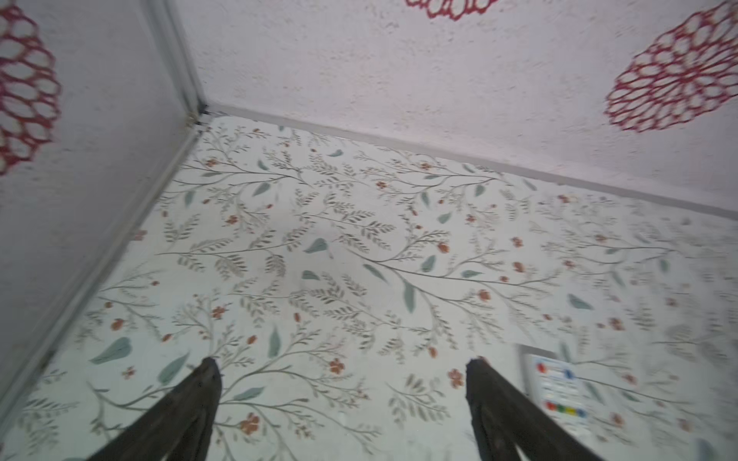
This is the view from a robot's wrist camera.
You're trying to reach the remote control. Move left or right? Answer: Right
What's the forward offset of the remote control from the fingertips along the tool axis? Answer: 11.0 cm
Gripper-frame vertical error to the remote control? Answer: Down 18.6 cm
